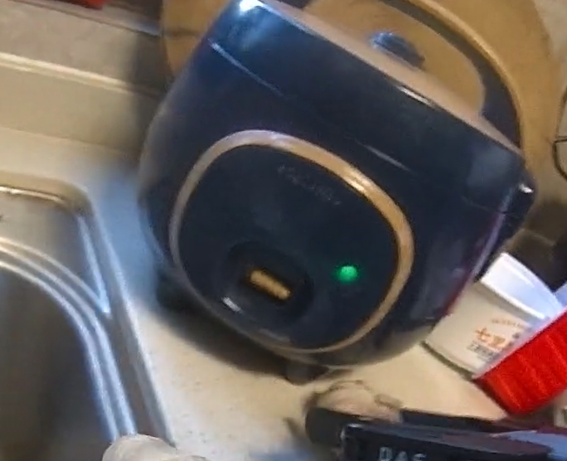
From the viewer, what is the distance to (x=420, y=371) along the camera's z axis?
0.474 m

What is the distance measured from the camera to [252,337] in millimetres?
325

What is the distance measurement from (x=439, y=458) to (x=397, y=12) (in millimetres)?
247

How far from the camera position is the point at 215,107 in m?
0.310

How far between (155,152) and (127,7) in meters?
0.251

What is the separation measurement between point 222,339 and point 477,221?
0.170m

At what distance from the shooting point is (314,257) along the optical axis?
296 mm

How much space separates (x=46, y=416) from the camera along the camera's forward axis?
0.367 meters

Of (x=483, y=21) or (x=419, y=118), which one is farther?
(x=483, y=21)

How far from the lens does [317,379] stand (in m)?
0.385

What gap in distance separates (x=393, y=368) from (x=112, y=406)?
22.7 cm

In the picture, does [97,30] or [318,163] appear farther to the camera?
[97,30]

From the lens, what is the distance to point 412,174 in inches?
11.29

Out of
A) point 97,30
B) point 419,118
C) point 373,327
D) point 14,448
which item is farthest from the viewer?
point 97,30

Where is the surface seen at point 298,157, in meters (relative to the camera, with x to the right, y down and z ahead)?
(0.007, -0.034, 0.284)

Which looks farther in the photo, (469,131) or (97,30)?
(97,30)

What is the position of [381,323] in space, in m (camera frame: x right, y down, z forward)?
(0.053, 0.048, 0.326)

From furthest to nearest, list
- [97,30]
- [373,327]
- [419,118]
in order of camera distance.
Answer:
[97,30]
[373,327]
[419,118]

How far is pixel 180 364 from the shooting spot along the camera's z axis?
0.338 m

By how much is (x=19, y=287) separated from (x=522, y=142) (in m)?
0.327

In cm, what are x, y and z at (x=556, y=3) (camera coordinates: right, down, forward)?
(32.1, -27.8, 64.5)

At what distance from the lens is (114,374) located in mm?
333

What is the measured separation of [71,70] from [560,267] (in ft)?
1.932
